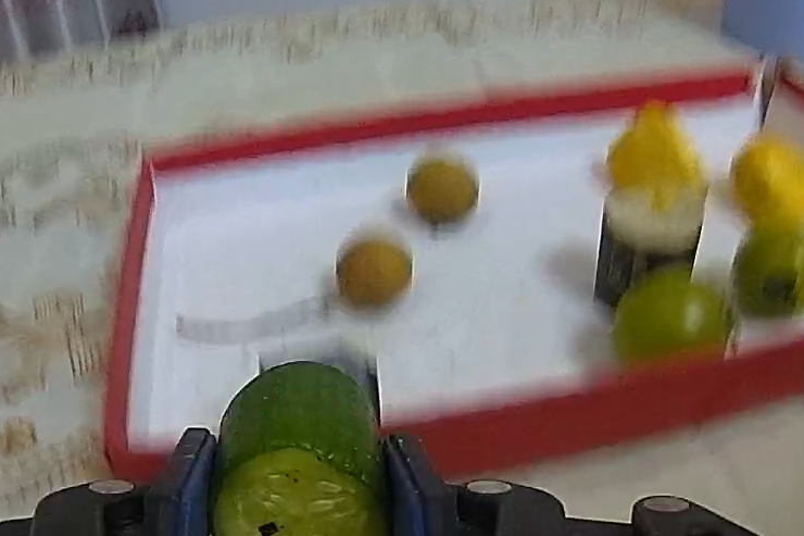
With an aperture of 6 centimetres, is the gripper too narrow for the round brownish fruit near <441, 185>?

no

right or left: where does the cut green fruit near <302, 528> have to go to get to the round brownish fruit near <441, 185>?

right

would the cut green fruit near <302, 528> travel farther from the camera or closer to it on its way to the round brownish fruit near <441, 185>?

farther

